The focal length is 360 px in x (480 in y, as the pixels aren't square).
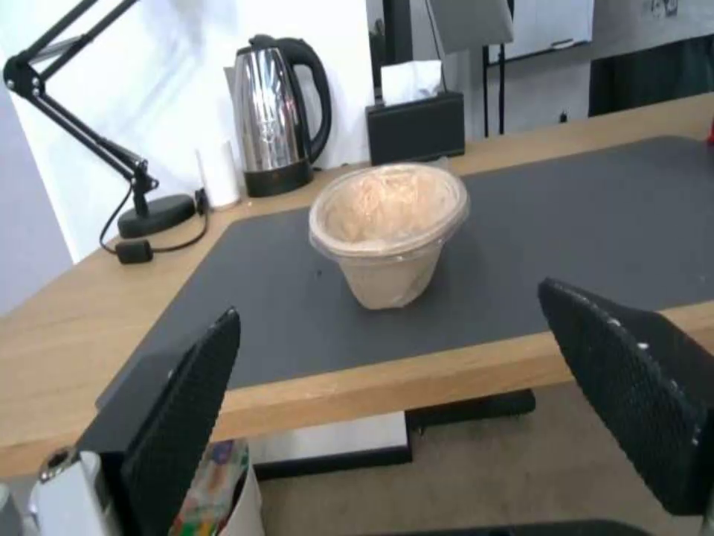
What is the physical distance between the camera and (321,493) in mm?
1182

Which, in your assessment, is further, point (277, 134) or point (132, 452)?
point (277, 134)

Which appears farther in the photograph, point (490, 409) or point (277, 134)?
point (490, 409)

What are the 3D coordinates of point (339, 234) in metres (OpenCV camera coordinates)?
(-0.016, -0.032, 0.369)

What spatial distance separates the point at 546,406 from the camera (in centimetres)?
132.3

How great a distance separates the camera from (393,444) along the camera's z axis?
126.2 cm

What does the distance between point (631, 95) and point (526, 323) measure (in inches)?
48.64

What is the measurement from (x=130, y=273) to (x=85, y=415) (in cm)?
28.4

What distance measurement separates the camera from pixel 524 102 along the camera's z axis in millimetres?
3051

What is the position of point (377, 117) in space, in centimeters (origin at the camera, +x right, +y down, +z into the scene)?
(4.5, -24.4, 73.8)

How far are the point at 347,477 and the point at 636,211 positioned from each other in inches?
41.33

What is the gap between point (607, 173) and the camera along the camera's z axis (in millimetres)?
519

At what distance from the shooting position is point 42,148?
89.8 centimetres

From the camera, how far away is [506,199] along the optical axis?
50.9 cm

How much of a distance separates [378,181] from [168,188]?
717 mm

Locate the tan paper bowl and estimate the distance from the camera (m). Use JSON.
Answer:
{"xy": [388, 226], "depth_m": 0.413}

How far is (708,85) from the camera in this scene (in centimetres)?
105.7

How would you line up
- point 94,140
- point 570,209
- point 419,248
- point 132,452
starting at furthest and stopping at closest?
point 94,140 > point 570,209 > point 419,248 > point 132,452
